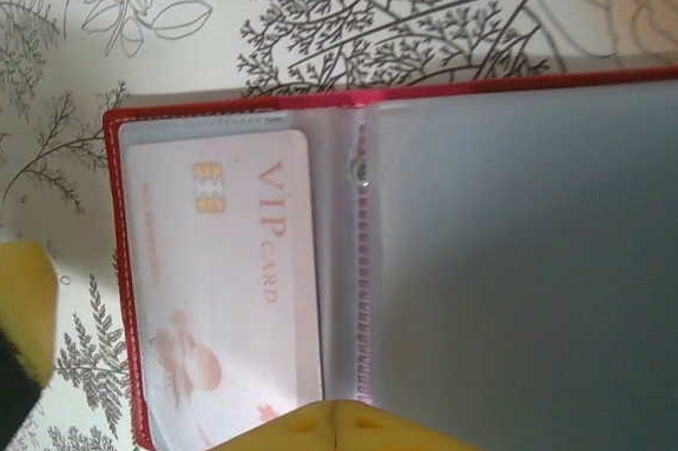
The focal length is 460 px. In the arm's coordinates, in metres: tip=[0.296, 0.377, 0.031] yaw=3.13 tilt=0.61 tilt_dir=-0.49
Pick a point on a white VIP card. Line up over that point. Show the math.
White VIP card: at (219, 206)
Going straight down, the gripper lands at: (368, 390)
Gap right in the picture ~ -0.038 m
Gap up in the picture ~ 0.042 m
Picture right, in the arm's axes = (cos(yaw), sin(yaw)) = (cos(3.13), sin(3.13)) = (-1.000, 0.012)
Picture up, in the arm's axes = (-sin(yaw), cos(yaw)) = (-0.012, -1.000)
Move = gap right * picture right + gap up * picture up = -0.038 * (-1.000, 0.012) + 0.042 * (-0.012, -1.000) = (0.037, -0.042) m
Goal = tip + move = (0.296, 0.377) + (0.037, -0.042) = (0.333, 0.335) m
Length of the move = sqrt(0.037**2 + (-0.042)**2) = 0.056 m
Lined up before the move (within 0.02 m)? 0.056 >= 0.02, so no
